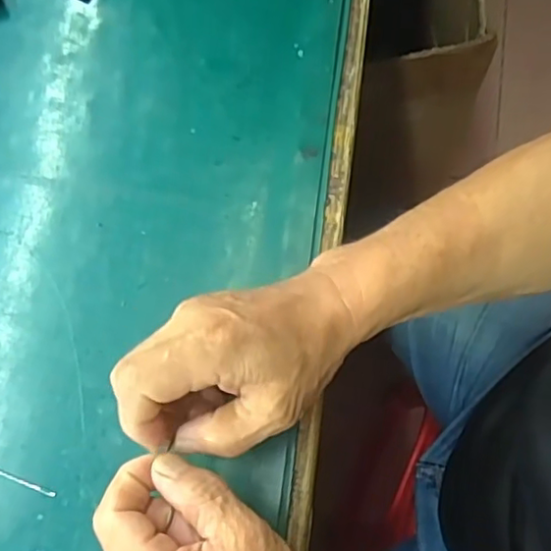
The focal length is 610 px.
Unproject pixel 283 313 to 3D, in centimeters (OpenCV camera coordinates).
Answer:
(0.4, 1.9, 30.3)

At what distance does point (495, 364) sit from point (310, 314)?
12.63 inches

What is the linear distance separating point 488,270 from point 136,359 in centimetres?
19.5

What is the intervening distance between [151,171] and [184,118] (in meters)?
0.045

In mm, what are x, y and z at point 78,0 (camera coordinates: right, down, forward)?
(-146, -203, 468)

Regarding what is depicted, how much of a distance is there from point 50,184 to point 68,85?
77 mm

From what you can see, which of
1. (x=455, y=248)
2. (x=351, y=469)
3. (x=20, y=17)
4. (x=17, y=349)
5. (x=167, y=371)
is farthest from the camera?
(x=351, y=469)

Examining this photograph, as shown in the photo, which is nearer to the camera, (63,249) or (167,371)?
(167,371)

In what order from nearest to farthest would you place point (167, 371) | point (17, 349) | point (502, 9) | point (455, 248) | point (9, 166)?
point (167, 371)
point (455, 248)
point (17, 349)
point (9, 166)
point (502, 9)

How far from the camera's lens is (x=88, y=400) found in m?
0.369

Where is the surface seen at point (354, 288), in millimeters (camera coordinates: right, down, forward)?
(41, 7, 318)

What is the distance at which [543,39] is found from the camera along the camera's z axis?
4.879 feet

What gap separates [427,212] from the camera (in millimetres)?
341

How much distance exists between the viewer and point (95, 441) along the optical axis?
36.0cm

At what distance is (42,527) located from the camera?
0.342 m

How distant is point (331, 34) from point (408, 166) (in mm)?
466

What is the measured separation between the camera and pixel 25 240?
1.331 ft

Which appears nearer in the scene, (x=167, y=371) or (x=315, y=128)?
(x=167, y=371)

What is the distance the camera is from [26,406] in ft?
1.207

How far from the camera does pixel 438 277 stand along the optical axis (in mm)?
327

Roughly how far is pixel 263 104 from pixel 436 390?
1.078 feet

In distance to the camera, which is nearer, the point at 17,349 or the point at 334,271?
the point at 334,271

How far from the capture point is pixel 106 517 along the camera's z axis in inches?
10.69
